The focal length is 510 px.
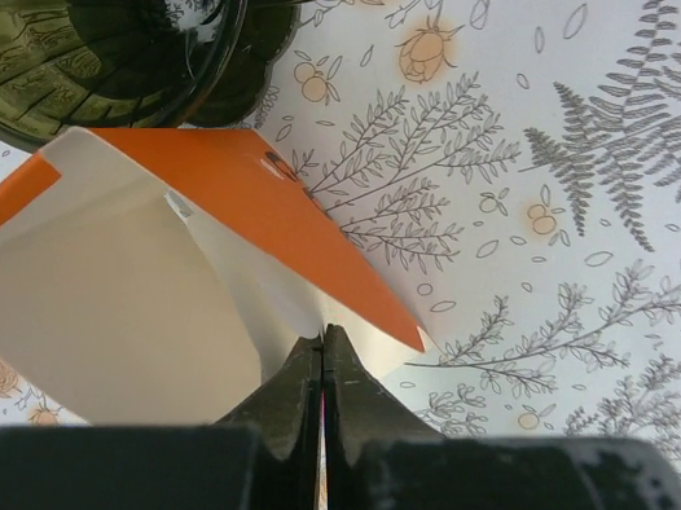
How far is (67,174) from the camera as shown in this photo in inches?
3.72

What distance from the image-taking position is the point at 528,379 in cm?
23.0

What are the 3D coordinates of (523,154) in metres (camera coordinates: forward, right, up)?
(0.205, 0.073, 0.040)

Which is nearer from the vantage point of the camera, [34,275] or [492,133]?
[34,275]

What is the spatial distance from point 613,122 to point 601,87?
0.014 m

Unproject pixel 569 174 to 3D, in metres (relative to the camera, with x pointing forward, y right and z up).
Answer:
(0.205, 0.091, 0.032)

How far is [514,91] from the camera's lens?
7.86 inches

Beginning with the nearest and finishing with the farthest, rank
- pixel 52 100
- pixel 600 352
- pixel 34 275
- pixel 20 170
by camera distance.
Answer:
pixel 20 170
pixel 34 275
pixel 52 100
pixel 600 352

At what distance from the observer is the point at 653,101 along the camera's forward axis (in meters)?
0.194

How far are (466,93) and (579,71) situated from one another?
0.042 m

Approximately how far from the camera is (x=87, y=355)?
12.6cm

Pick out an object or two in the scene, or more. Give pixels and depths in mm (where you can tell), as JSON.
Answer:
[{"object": "coffee filter", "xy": [141, 299], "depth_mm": 145}, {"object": "dark green ribbed glass vessel", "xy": [89, 34]}]

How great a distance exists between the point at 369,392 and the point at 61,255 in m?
0.083

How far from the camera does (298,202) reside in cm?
17.3

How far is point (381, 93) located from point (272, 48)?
4.6 centimetres

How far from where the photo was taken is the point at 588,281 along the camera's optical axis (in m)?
0.215

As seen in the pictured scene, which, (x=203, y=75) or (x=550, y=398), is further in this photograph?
(x=550, y=398)

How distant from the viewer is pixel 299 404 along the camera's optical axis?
8.8 cm
